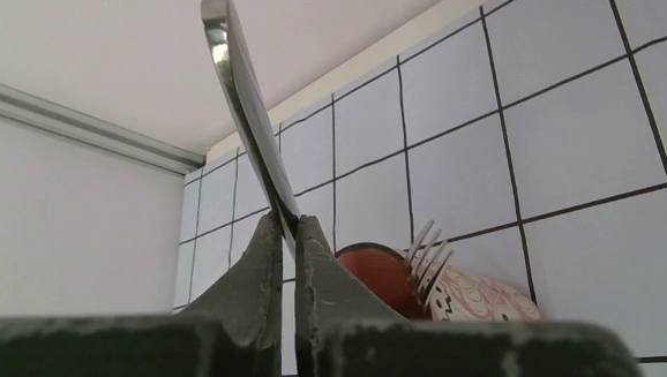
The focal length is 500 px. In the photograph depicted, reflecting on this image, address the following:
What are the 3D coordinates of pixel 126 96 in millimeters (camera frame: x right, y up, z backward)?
(-241, 107, -554)

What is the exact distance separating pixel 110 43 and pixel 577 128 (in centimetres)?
41.7

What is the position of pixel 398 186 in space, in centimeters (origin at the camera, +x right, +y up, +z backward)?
(5.1, 0.2, -39.7)

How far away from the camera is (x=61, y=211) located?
56.8 cm

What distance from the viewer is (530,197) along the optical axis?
12.46 inches

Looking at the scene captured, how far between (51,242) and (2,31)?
238mm

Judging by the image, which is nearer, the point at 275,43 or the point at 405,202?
the point at 405,202

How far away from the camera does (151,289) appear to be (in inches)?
24.51

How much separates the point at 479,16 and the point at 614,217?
184mm

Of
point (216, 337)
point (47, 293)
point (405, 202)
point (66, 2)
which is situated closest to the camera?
point (216, 337)

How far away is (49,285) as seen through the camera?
539mm

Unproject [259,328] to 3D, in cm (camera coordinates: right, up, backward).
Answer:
(-1.1, -1.9, -6.9)

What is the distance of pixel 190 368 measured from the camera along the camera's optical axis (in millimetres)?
31

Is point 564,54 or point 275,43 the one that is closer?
point 564,54

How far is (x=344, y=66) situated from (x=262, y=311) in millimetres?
433

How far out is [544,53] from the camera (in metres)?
0.335

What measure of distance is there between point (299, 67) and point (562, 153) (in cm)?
28.4

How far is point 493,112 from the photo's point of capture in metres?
0.352

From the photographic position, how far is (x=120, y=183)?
2.068ft

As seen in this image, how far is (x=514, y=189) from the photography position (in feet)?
1.068

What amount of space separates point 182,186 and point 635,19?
566 millimetres

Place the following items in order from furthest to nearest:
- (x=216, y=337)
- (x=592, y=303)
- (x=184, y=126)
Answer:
(x=184, y=126), (x=592, y=303), (x=216, y=337)

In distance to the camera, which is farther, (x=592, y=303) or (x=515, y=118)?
(x=515, y=118)
